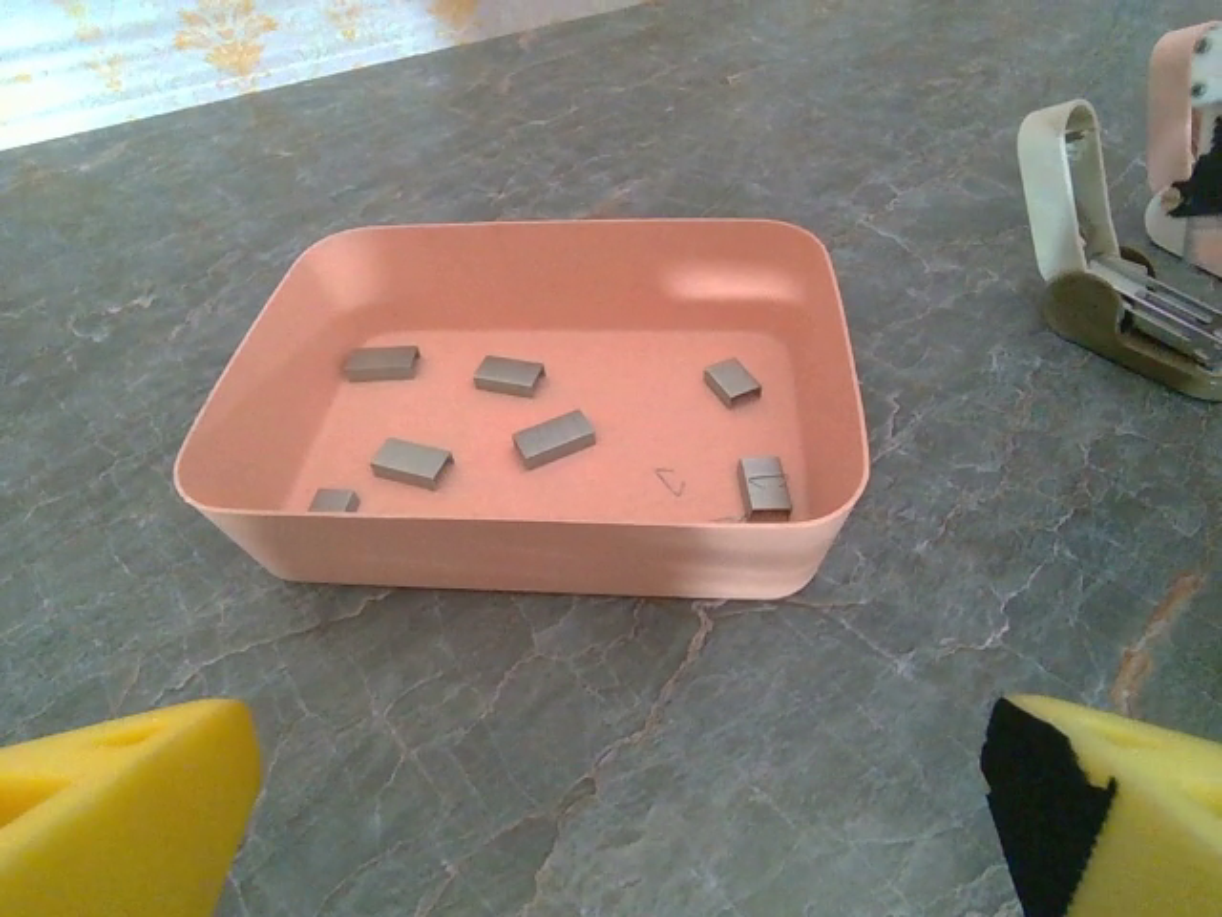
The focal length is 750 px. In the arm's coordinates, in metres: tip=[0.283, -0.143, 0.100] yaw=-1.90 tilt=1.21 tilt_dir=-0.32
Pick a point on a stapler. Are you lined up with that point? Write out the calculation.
Stapler: at (1104, 304)
Where the gripper would land, going straight down: (633, 915)
Offset right in the picture: about 0.165 m
Offset up in the picture: about 0.173 m
Picture right, in the arm's axes = (cos(yaw), sin(yaw)) = (cos(-1.90), sin(-1.90)) = (-0.323, -0.946)
Picture up, in the arm's axes = (-sin(yaw), cos(yaw)) = (0.946, -0.323)
Move = offset right * picture right + offset up * picture up = 0.165 * (-0.323, -0.946) + 0.173 * (0.946, -0.323) = (0.110, -0.212) m
New position = tip + move = (0.283, -0.143) + (0.110, -0.212) = (0.393, -0.355) m
Distance to move = sqrt(0.110^2 + (-0.212)^2) = 0.239 m
Lined up (within 0.02 m)? 0.239 >= 0.02, so no
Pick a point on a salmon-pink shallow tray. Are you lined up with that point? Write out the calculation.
Salmon-pink shallow tray: at (625, 306)
Where the gripper would land, going straight down: (633, 915)
Offset right in the picture: about 0.003 m
Offset up in the picture: about 0.195 m
Picture right, in the arm's axes = (cos(yaw), sin(yaw)) = (cos(-1.90), sin(-1.90)) = (-0.323, -0.946)
Picture up, in the arm's axes = (-sin(yaw), cos(yaw)) = (0.946, -0.323)
Move = offset right * picture right + offset up * picture up = 0.003 * (-0.323, -0.946) + 0.195 * (0.946, -0.323) = (0.184, -0.066) m
New position = tip + move = (0.283, -0.143) + (0.184, -0.066) = (0.467, -0.209) m
Distance to move = sqrt(0.184^2 + (-0.066)^2) = 0.195 m
Lined up (within 0.02 m)? 0.195 >= 0.02, so no
